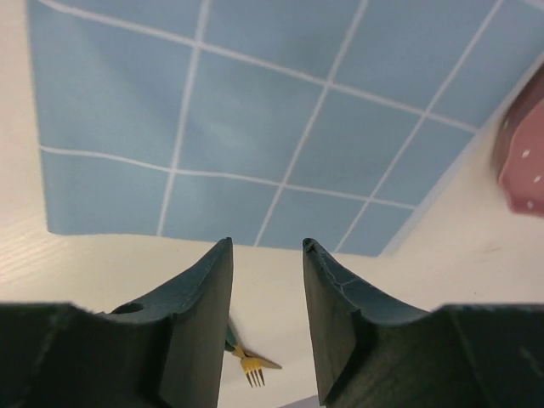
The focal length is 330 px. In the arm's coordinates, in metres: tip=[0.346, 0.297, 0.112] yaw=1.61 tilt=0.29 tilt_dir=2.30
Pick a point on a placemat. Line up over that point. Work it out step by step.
Placemat: pixel (255, 127)
Spot straight below the gripper: (235, 136)
Gap right in the image: about 0.014 m
Gap up in the image: about 0.004 m
Image right, in the arm's axes = (cos(yaw), sin(yaw)) = (cos(1.61), sin(1.61)) = (-0.039, 0.999)
Image up, in the arm's axes = (-sin(yaw), cos(yaw)) = (-0.999, -0.039)
Move = gap right * image right + gap up * image up = 0.014 * (-0.039, 0.999) + 0.004 * (-0.999, -0.039) = (-0.005, 0.014) m
Target = tip + move = (0.346, 0.297) + (-0.005, 0.014) = (0.341, 0.311) m
Length of the move = sqrt((-0.005)^2 + 0.014^2) = 0.015 m
Lined up to begin with (within 0.02 m)? 0.015 < 0.02, so yes
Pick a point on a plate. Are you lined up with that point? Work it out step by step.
Plate: pixel (523, 161)
Spot straight below the gripper: (235, 136)
Gap right in the image: about 0.244 m
Gap up in the image: about -0.047 m
Image right, in the arm's axes = (cos(yaw), sin(yaw)) = (cos(1.61), sin(1.61)) = (-0.039, 0.999)
Image up, in the arm's axes = (-sin(yaw), cos(yaw)) = (-0.999, -0.039)
Move = gap right * image right + gap up * image up = 0.244 * (-0.039, 0.999) + (-0.047) * (-0.999, -0.039) = (0.037, 0.246) m
Target = tip + move = (0.346, 0.297) + (0.037, 0.246) = (0.383, 0.543) m
Length of the move = sqrt(0.037^2 + 0.246^2) = 0.249 m
Lined up (within 0.02 m)? 0.249 >= 0.02, so no
